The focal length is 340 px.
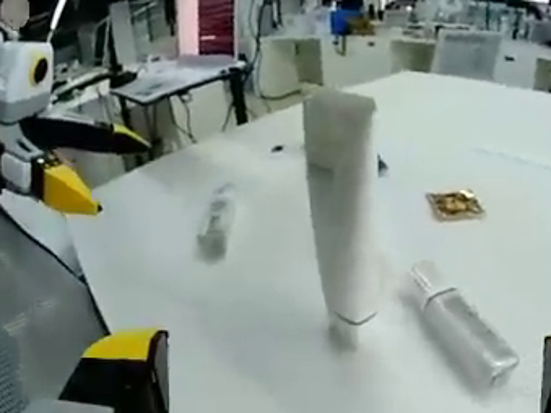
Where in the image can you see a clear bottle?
[462, 324]

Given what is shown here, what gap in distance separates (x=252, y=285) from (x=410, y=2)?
626.2 centimetres

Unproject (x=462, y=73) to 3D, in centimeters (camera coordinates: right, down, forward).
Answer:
(103.6, -75.1, 162.7)

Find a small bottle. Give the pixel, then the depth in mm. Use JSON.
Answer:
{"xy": [215, 218], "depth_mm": 388}

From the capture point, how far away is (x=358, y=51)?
271.1cm

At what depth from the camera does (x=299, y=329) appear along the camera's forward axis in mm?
275

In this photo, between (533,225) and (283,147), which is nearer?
(533,225)

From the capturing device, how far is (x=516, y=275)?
0.868 ft

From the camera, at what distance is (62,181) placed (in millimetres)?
208

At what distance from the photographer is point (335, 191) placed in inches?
7.32

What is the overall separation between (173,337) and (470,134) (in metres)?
0.60

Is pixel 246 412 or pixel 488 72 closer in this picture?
pixel 246 412

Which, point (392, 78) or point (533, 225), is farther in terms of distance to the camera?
point (392, 78)

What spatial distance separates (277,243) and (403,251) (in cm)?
13.8

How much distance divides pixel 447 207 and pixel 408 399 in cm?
25.5

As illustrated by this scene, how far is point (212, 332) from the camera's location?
0.940ft

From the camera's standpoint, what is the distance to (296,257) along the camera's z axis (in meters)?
0.36

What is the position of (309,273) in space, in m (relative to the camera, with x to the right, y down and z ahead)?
(0.032, 0.066, 0.332)

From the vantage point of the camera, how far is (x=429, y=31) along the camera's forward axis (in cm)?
238.4
